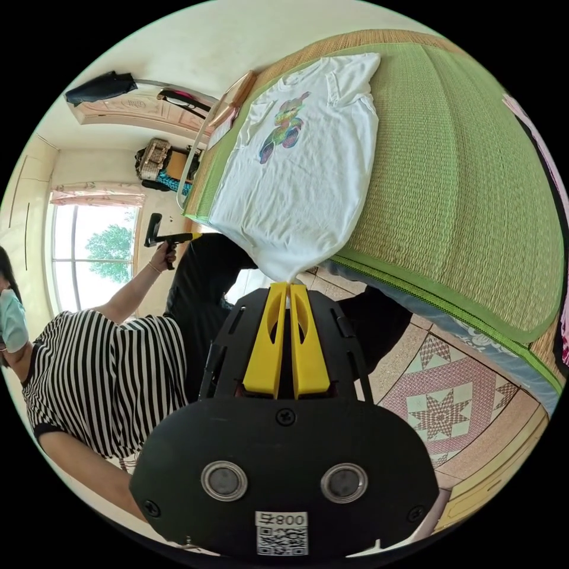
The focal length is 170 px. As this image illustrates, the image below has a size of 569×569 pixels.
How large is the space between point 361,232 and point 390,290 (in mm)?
84

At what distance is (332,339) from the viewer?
3.05 inches

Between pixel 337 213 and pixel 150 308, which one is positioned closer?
pixel 337 213

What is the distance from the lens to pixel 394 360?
597mm

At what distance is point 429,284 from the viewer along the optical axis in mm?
140

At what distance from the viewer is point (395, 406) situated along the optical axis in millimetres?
564

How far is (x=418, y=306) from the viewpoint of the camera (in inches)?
6.61

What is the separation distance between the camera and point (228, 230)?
1.451 ft

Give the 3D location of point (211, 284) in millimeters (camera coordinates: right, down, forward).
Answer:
(-236, -14, 499)

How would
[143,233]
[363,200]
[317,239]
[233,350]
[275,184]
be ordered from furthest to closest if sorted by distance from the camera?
1. [143,233]
2. [275,184]
3. [317,239]
4. [363,200]
5. [233,350]

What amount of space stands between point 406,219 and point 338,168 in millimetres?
139

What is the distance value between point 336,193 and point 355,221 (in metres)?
0.06

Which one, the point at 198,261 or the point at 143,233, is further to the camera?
the point at 143,233

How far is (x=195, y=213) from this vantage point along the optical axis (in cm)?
69.7

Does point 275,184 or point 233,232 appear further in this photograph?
point 233,232

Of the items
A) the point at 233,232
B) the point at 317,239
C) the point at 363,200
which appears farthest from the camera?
the point at 233,232

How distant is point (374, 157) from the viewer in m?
0.18

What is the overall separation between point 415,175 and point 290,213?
0.695 feet

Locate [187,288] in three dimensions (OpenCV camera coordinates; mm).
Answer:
(-307, 0, 466)

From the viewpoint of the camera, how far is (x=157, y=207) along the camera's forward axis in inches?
78.17

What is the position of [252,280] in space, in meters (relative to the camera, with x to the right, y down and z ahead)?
(-0.268, -0.067, 1.305)

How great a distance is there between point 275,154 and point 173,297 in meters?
0.51

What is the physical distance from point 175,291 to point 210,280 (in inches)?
5.21
